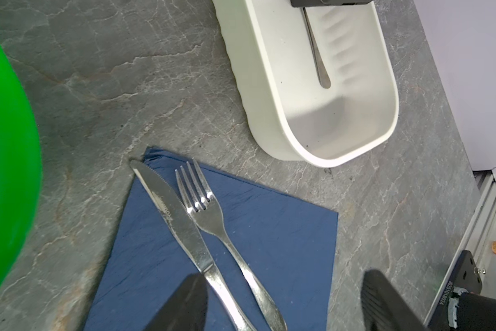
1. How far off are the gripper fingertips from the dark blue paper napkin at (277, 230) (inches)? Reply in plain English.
The gap from the gripper tips to the dark blue paper napkin at (277, 230) is around 6.4in.
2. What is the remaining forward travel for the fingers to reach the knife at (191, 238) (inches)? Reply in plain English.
The forward offset of the knife at (191, 238) from the gripper's fingertips along the tool axis is 3.6in.
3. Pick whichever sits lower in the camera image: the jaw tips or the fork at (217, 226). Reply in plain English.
The jaw tips are lower in the camera image.
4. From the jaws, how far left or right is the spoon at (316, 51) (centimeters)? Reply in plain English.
Laterally, the spoon at (316, 51) lies away from the gripper tips by 4.7cm right.
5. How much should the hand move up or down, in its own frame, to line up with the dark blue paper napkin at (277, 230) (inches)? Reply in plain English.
The gripper's vertical error to the dark blue paper napkin at (277, 230), expressed in its own frame, is 4.0in down.
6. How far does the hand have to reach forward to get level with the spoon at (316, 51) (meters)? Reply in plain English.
Measured along the approach axis, the fingertips are short of the spoon at (316, 51) by 0.265m.
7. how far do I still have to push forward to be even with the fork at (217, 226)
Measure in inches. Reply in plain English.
Looking down the gripper's axis, the fingertips are behind the fork at (217, 226) by 4.1in.
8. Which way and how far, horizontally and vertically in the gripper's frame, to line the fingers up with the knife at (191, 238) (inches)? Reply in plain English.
The in-plane displacement from the gripper axis to the knife at (191, 238) amounts to 2.5in left and 2.9in down.
